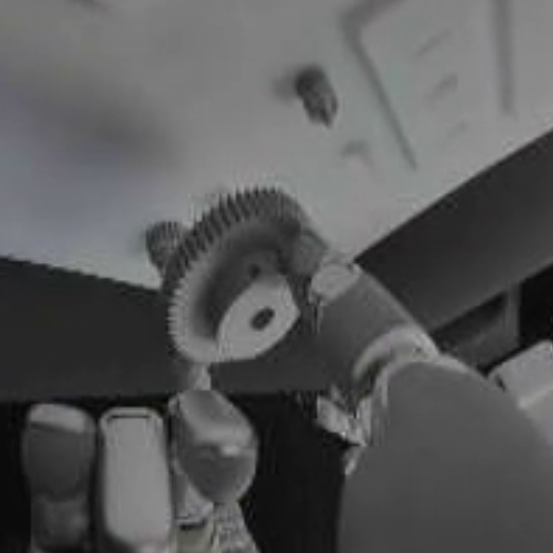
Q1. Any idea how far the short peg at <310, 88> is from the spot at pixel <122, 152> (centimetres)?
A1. Roughly 8.1 centimeters

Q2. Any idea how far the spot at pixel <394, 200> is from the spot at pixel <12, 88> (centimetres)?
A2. Roughly 23.5 centimeters

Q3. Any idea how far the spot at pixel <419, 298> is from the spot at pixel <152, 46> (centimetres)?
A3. Roughly 45.0 centimeters

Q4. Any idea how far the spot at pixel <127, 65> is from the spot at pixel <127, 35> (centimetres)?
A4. Roughly 1.1 centimeters

